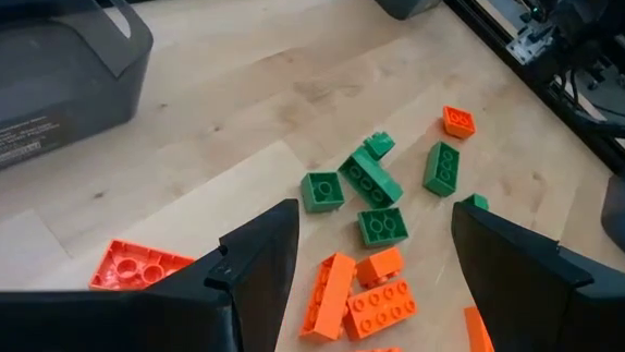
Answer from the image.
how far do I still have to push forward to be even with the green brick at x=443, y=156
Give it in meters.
0.314 meters more.
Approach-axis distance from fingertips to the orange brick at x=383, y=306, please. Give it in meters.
Still 0.143 meters.
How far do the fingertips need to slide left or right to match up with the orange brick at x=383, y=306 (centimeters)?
My estimate is 2.5 centimeters right.
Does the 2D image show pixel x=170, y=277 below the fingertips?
Yes.
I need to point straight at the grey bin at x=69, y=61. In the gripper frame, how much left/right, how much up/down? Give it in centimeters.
Move 25.0 centimeters left and 3.2 centimeters up.
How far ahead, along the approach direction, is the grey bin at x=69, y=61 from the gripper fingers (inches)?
Estimated 8.6 inches.
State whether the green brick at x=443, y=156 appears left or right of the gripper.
Looks like right.
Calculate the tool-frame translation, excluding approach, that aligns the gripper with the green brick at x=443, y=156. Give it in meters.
You'd move 0.114 meters right and 0.089 meters down.
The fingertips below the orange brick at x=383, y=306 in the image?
No.
